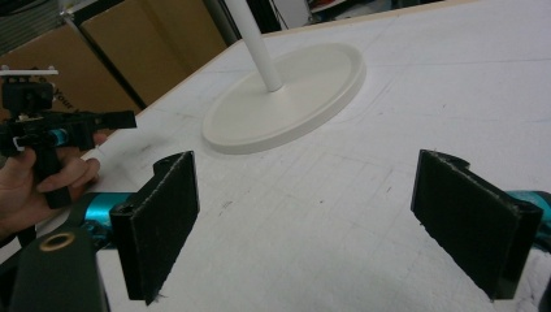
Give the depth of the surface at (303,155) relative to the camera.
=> Around 24.0 centimetres.
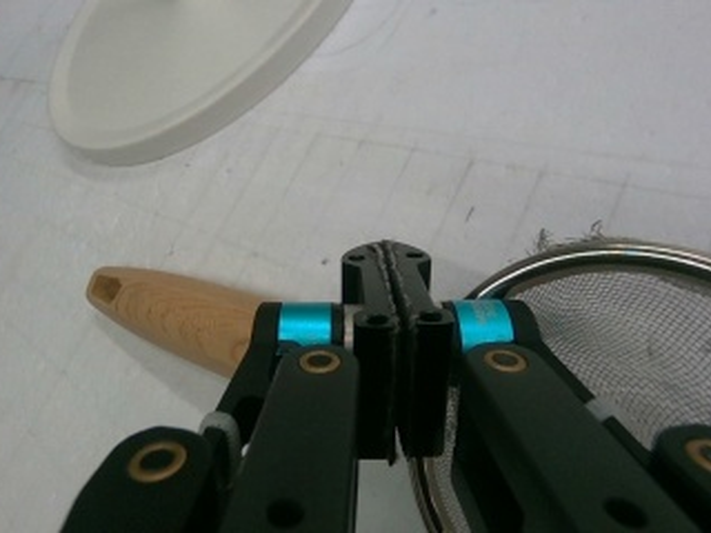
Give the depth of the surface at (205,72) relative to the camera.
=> Around 19.8 centimetres.
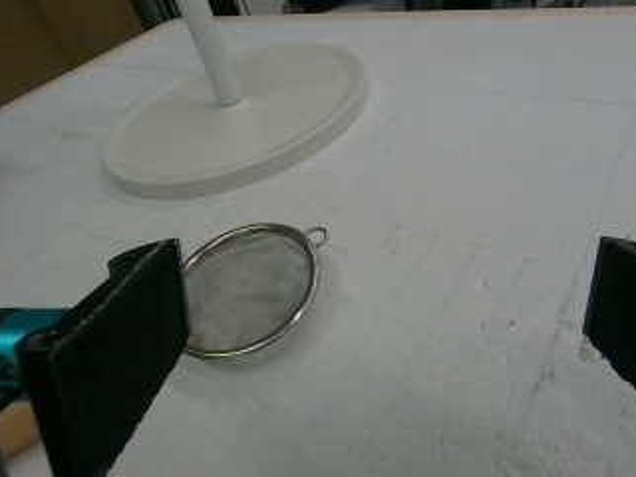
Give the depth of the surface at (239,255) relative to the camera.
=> Around 21.9 centimetres.
